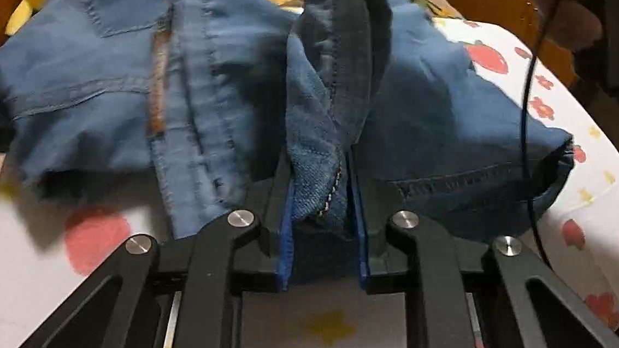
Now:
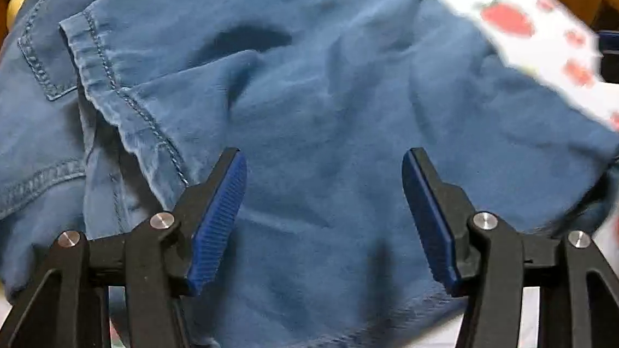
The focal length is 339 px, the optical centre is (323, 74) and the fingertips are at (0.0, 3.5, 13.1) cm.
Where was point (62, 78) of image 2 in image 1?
[115, 22]
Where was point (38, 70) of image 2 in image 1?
[91, 11]
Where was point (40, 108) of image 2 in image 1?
[91, 39]
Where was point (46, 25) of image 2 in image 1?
out of view
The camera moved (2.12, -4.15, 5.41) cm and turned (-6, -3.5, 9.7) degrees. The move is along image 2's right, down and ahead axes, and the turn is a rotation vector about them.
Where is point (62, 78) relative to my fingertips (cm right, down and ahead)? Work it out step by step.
In image 1: (115, 22)
Lens distortion: too large to triangulate
Depth by eye ≈ 18.4 cm
Right of the camera ≈ -18.2 cm
Down from the camera ≈ 0.3 cm
Offset = (right, down, depth) - fingertips = (-18.2, 0.3, 18.4) - (0.0, 3.5, 13.1) = (-18.2, -3.2, 5.3) cm
Between the fingers? no
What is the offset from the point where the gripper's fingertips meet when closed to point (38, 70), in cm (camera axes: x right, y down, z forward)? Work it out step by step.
In image 1: (91, 11)
Lens distortion: too large to triangulate
Depth by eye ≈ 18.1 cm
Right of the camera ≈ -20.8 cm
Down from the camera ≈ -0.3 cm
Offset = (right, down, depth) - fingertips = (-20.8, -0.3, 18.1) - (0.0, 3.5, 13.1) = (-20.8, -3.8, 5.0) cm
Between the fingers? no
